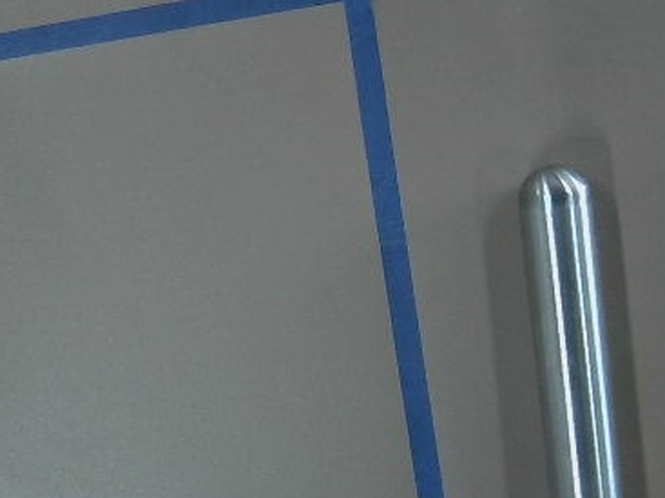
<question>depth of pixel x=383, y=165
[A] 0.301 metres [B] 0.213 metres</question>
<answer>[A] 0.301 metres</answer>
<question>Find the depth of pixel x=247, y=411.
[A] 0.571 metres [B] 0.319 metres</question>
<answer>[B] 0.319 metres</answer>
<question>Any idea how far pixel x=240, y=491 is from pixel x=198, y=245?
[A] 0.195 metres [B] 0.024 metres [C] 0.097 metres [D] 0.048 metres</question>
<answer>[C] 0.097 metres</answer>
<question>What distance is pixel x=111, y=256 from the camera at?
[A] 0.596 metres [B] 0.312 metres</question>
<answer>[B] 0.312 metres</answer>
